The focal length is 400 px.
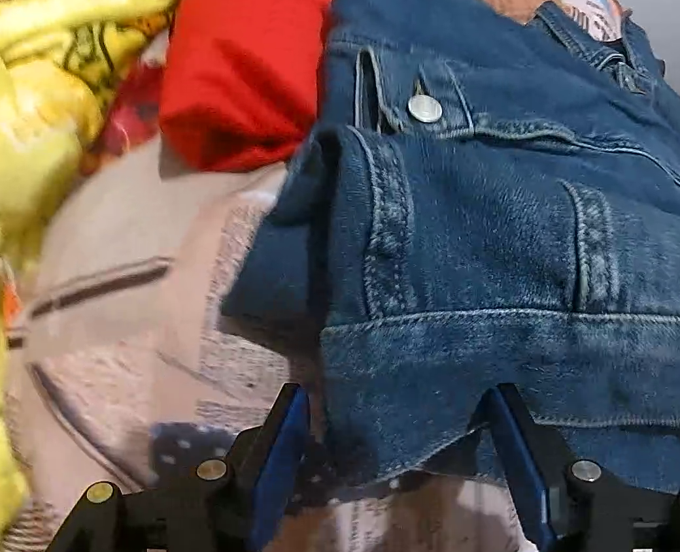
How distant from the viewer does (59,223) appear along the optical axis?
0.563 feet

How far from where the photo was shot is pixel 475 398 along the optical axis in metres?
0.106

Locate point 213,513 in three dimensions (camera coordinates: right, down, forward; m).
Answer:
(-0.026, 0.045, 0.065)

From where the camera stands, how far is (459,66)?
189mm

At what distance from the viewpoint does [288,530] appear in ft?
0.419

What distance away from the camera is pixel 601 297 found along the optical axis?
99mm

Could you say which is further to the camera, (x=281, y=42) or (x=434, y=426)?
(x=281, y=42)

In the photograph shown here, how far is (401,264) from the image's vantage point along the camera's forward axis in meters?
0.104

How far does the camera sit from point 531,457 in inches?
2.87

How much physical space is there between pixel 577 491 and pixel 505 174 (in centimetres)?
8.8

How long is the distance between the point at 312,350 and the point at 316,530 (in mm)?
70

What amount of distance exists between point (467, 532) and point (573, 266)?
9.9 centimetres

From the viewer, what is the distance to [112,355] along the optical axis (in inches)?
5.66

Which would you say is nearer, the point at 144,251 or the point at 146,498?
the point at 146,498

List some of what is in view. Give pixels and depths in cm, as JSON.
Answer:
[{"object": "blue denim jacket", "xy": [530, 211], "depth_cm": 10.3}, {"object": "red garment", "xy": [242, 67], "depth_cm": 18.1}]

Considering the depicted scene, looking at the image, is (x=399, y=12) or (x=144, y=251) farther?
(x=399, y=12)

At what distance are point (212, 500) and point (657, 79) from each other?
415mm

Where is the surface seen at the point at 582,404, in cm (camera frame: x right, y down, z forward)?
(7.6, 4.1, 10.6)
